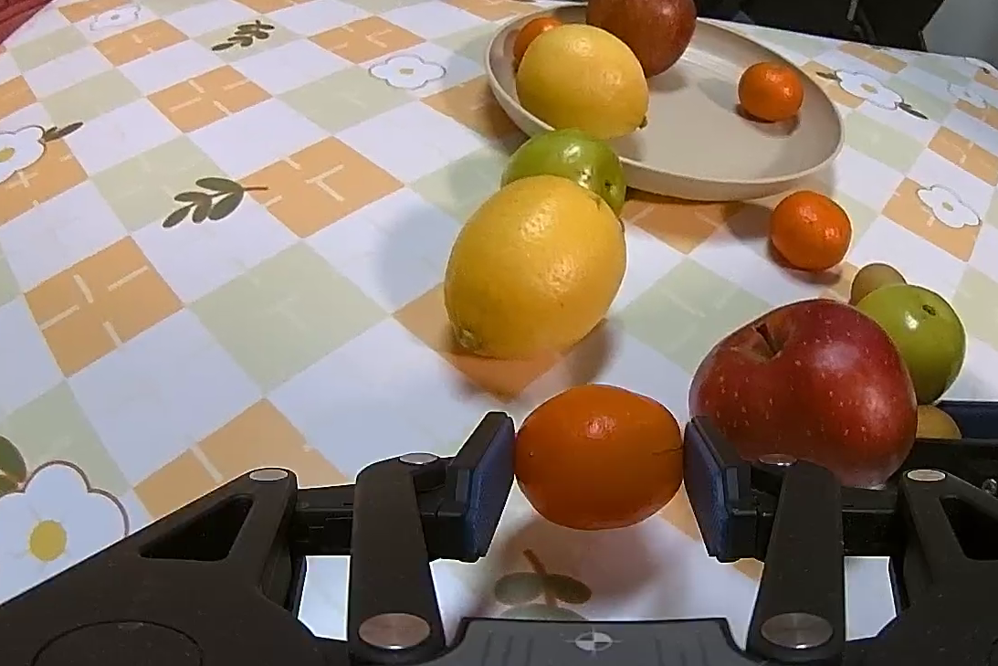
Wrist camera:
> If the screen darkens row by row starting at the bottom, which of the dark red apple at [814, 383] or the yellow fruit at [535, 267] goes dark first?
the dark red apple
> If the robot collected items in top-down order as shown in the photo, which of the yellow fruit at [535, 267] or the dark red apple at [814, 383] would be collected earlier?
the yellow fruit
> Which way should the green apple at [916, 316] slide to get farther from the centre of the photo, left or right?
right
